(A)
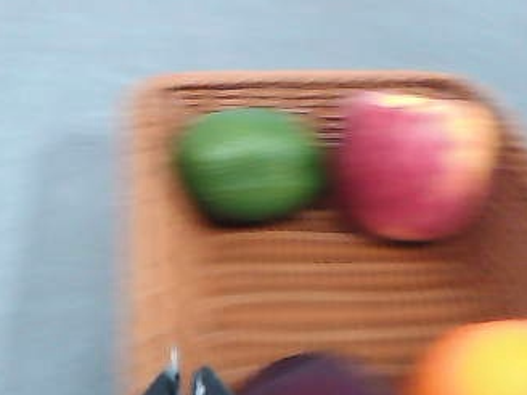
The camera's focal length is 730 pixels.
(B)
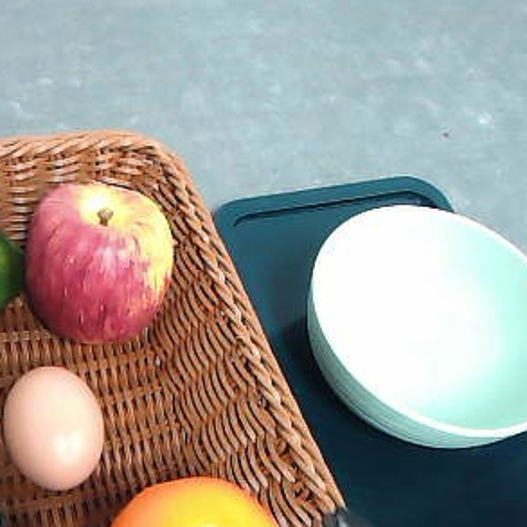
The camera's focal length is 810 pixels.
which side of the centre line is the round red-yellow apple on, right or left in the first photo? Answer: right
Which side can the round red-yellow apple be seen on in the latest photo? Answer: left
